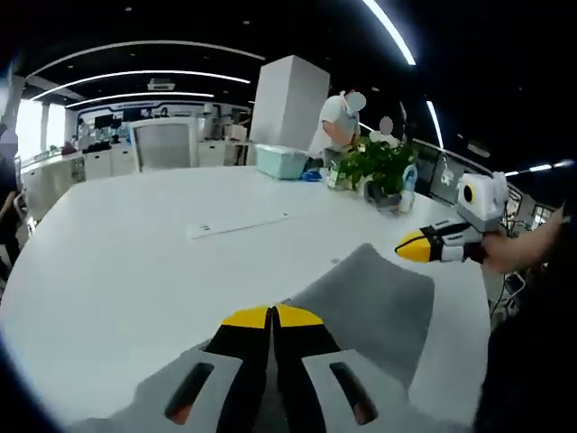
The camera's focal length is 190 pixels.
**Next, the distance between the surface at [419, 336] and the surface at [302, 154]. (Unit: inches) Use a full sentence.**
As the crow flies, the surface at [419, 336] to the surface at [302, 154] is 30.8 in.

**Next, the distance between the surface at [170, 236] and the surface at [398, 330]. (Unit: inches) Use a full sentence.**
As the crow flies, the surface at [170, 236] to the surface at [398, 330] is 15.4 in.

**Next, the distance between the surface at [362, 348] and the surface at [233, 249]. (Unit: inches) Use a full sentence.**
As the crow flies, the surface at [362, 348] to the surface at [233, 249] is 9.6 in.

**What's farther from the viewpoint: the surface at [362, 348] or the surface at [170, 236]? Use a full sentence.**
For the surface at [362, 348] versus the surface at [170, 236], the deeper object is the surface at [170, 236].

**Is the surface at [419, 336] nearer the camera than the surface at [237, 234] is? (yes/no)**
Yes

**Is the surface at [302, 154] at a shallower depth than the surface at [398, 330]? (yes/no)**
No

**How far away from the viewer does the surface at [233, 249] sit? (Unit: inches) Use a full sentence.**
Measured from the camera, the surface at [233, 249] is 12.3 in away.

